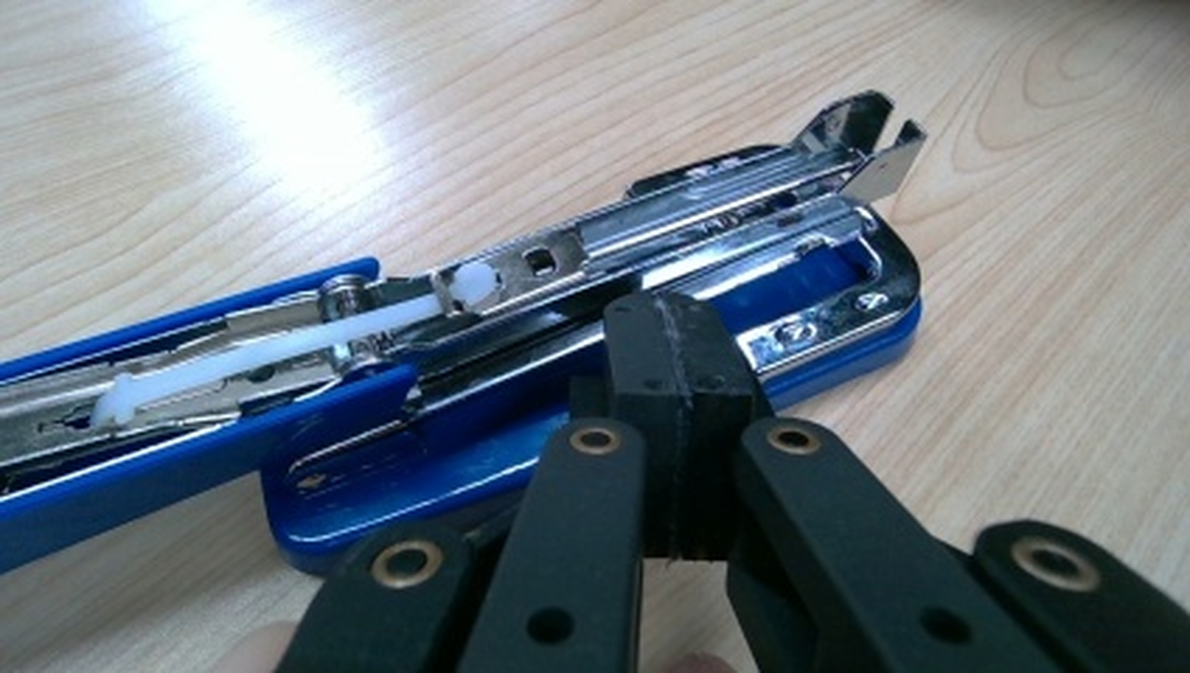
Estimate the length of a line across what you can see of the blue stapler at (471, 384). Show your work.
Actual size ≈ 4.0 cm
Opposite edges: (435, 269), (506, 494)
Size in pixels = sqrt((506 - 435)^2 + (494 - 269)^2) = 236 px
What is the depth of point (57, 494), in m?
0.078
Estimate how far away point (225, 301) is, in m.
0.095
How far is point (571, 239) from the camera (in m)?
0.106
